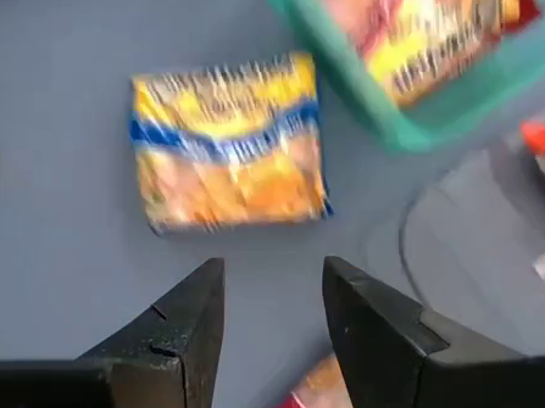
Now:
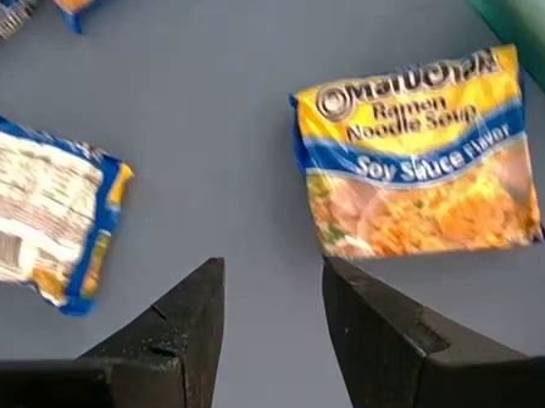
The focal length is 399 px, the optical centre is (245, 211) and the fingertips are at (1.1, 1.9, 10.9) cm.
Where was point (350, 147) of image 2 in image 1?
[176, 129]
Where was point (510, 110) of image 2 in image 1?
[303, 104]
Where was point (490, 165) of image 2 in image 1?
[287, 148]
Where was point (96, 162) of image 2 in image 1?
out of view
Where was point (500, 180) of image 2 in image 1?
[294, 161]
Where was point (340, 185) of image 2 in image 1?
[165, 161]
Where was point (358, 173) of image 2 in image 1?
[180, 151]
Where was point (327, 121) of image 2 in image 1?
[158, 105]
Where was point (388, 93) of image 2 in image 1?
[209, 85]
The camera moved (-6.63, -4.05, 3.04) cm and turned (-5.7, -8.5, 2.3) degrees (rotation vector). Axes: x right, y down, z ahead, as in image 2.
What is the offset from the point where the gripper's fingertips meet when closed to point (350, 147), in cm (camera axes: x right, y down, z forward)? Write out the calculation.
In image 1: (176, 129)
Lens distortion: small
Corrected for the turn = (176, 129) rotated by (5.7, 8.5, -2.3) degrees = (231, 90)
Disparity in x = 231 − 350 = -119 px
Pixels from centre = 231 − 245 = -14 px
Depth = (focal length × move right − pixels from centre × move ahead) / disparity = (399 × (-6.63) − (-14) × 3.04) / (-119) = (-2645.37 − (-42.56)) / (-119) = -2602.81 / (-119) = 21.9 cm
Right of the camera = (x − centre x) × depth / focal length = (350 − 245) × 21.9 / 399 = 5.8 cm
Down from the camera = (y − centre y) × depth / focal length = (147 − 211) × 21.9 / 399 = -3.5 cm
Offset = (right, down, depth) − fingertips = (5.8, -3.5, 21.9) − (1.1, 1.9, 10.9) = (4.7, -5.4, 11.0) cm
Between the fingers? no
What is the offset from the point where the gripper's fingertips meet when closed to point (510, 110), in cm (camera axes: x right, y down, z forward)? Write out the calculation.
In image 1: (303, 104)
Lens distortion: small
Corrected for the turn = (303, 104) rotated by (5.7, 8.5, -2.3) degrees = (363, 52)
Disparity in x = 363 − 510 = -147 px
Pixels from centre = 363 − 245 = 118 px
Depth = (focal length × move right − pixels from centre × move ahead) / disparity = (399 × (-6.63) − 118 × 3.04) / (-147) = (-2645.37 − 358.72) / (-147) = -3004.09 / (-147) = 20.4 cm
Right of the camera ≈ 13.7 cm
Down from the camera ≈ -5.3 cm
Offset = (right, down, depth) − fingertips = (13.7, -5.3, 20.4) − (1.1, 1.9, 10.9) = (12.6, -7.2, 9.5) cm
Between the fingers? no
